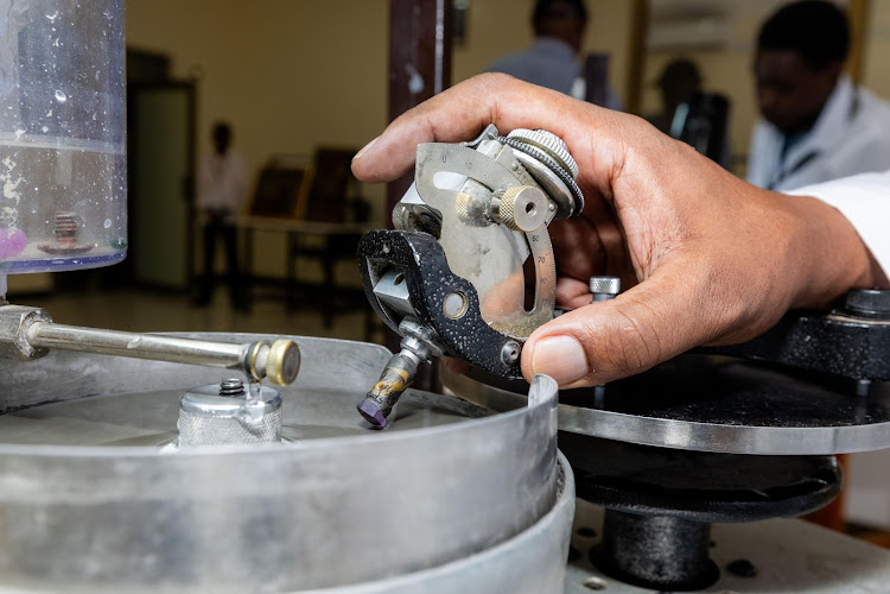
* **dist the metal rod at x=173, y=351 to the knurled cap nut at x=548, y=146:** 0.178 meters.
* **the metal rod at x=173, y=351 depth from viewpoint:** 0.427 meters.
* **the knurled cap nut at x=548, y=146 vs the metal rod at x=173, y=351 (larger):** The metal rod.
